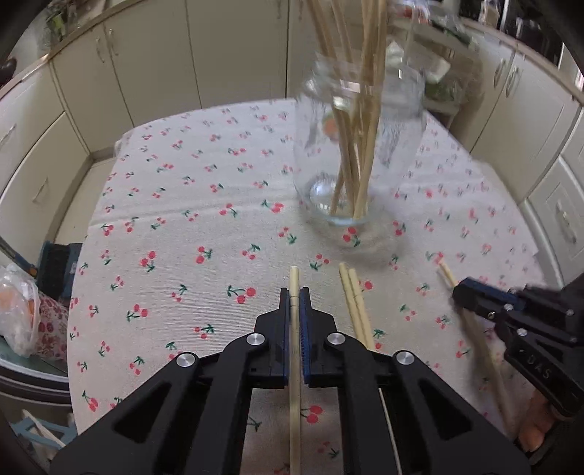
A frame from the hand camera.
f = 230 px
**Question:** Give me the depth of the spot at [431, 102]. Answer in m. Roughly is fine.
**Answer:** 0.60 m

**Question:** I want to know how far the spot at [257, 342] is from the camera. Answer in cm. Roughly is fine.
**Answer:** 7 cm

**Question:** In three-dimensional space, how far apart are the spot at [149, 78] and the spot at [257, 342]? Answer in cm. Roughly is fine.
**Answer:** 106 cm

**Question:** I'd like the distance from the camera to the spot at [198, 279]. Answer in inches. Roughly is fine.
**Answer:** 6 in

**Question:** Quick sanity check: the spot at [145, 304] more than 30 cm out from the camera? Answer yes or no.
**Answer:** No

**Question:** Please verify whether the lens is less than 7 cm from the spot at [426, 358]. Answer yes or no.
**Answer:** No

